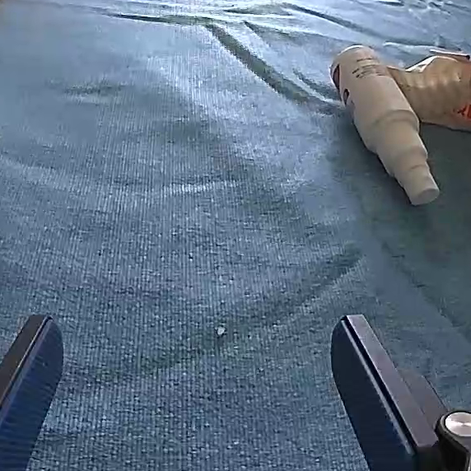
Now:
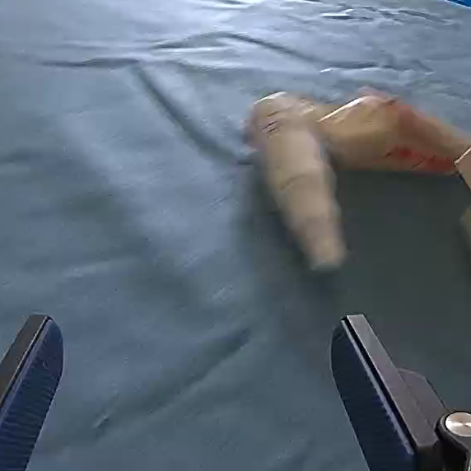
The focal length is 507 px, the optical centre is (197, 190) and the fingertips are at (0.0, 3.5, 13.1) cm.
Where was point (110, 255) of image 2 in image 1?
[208, 179]
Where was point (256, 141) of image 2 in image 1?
[340, 89]
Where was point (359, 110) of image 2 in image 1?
[436, 64]
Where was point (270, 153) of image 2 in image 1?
[360, 95]
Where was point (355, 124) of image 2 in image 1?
[434, 76]
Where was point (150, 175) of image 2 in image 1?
[241, 112]
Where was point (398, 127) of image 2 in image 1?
out of view
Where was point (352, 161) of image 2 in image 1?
[429, 113]
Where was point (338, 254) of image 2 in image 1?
[434, 186]
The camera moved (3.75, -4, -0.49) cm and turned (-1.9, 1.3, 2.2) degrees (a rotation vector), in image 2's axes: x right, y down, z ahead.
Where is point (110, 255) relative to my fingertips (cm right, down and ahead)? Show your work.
Same point in image 1: (208, 179)
Lens distortion: small
Corrected for the turn = (208, 179) rotated by (1.9, -1.3, -2.2) degrees = (196, 162)
Disparity in y = 162 - 255 = -93 px
Pixels from centre = 162 - 190 = -28 px
Depth = (focal length * move down - pixels from centre * move ahead) / disparity = (507 * (-4) - (-28) * (-0.49)) / (-93) = (-2028 - 13.72) / (-93) = -2041.72 / (-93) = 22.0 cm
Right of the camera = (x - centre x) * depth / focal length = (110 - 197) * 22.0 / 507 = -3.8 cm
Down from the camera = (y - centre y) * depth / focal length = (255 - 190) * 22.0 / 507 = 2.8 cm
Offset = (right, down, depth) - fingertips = (-3.8, 2.8, 22.0) - (0.0, 3.5, 13.1) = (-3.8, -0.7, 8.9) cm
Would the fingertips close on that exact spot? no
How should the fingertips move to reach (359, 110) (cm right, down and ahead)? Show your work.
Same point in image 1: (436, 64)
Lens distortion: too large to triangulate
Depth by eye ≈ 25.6 cm
Right of the camera ≈ 8.6 cm
Down from the camera ≈ -4.2 cm
Offset = (right, down, depth) - fingertips = (8.6, -4.2, 25.6) - (0.0, 3.5, 13.1) = (8.6, -7.7, 12.5) cm
Would the fingertips close on that exact spot? no
